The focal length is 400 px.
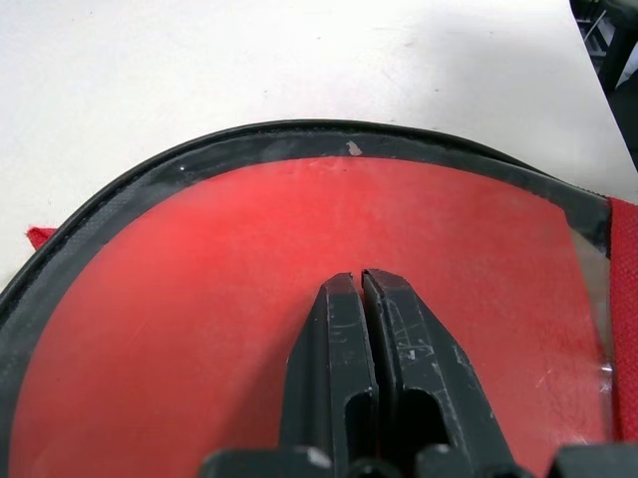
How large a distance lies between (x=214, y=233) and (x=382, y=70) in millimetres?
140

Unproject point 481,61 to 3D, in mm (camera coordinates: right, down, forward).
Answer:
(89, -99, 215)

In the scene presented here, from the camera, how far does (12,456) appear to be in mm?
87

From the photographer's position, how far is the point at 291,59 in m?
0.213

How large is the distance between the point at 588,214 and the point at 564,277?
2.8cm

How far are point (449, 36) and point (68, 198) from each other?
21.7 centimetres

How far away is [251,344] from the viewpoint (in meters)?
0.100

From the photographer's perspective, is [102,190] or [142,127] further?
[142,127]

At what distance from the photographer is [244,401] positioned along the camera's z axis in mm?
92

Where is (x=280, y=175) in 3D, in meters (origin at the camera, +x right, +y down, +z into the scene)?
(-0.013, -0.022, 0.134)

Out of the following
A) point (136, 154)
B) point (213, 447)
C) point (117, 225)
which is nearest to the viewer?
point (213, 447)

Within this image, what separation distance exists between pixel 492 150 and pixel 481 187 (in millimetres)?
23

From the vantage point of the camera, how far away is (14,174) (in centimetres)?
15.5

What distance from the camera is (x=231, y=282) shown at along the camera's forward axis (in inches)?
4.34

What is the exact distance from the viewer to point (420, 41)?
22.5 centimetres

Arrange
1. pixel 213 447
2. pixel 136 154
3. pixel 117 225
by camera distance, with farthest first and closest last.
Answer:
pixel 136 154, pixel 117 225, pixel 213 447

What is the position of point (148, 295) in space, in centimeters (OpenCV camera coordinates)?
(-4.7, 1.5, 10.8)

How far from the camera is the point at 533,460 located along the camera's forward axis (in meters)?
0.085

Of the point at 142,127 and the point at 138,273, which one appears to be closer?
the point at 138,273

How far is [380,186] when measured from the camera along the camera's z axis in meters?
0.132

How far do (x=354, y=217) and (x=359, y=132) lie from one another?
0.041 meters

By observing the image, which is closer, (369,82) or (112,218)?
(112,218)
